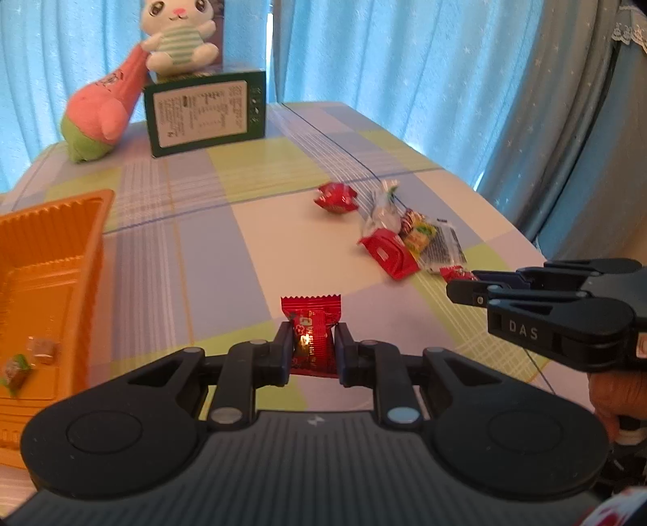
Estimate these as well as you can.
Which object, the green box at (212,107) or the red packet at (385,245), has the smaller real-world dimensions?
The red packet

camera frame: the location of the red packet at (385,245) relative to the green box at (212,107), as left/right, up/down, forward/back distances?
Right by 23.9 cm, then down by 23.1 cm, then back by 12.1 cm

Which is it in the photo: is the white bunny plush at (178,26) to the left or to the right of the red packet at (385,245)?
Left

With respect to the picture, does the white bunny plush at (178,26) head down or up to reach the red packet at (385,245)?
Down

